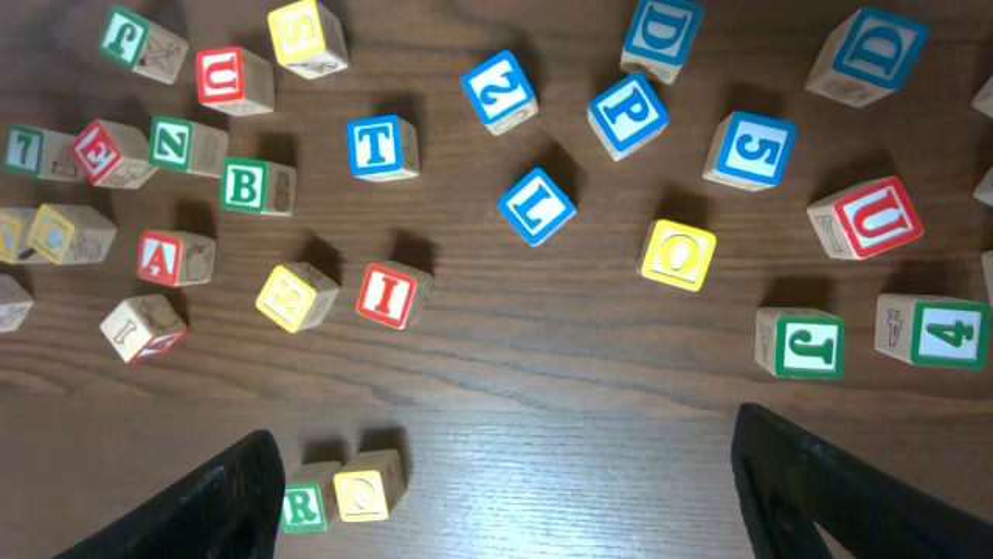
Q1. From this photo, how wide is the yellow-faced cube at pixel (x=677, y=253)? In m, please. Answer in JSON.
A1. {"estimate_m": 0.033}

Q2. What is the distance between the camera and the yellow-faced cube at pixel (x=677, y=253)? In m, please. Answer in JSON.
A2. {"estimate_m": 0.249}

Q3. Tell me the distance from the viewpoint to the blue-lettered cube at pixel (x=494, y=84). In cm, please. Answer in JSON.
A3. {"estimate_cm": 26.0}

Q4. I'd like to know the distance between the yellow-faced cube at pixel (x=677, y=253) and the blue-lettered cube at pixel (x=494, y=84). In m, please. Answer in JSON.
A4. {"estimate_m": 0.127}

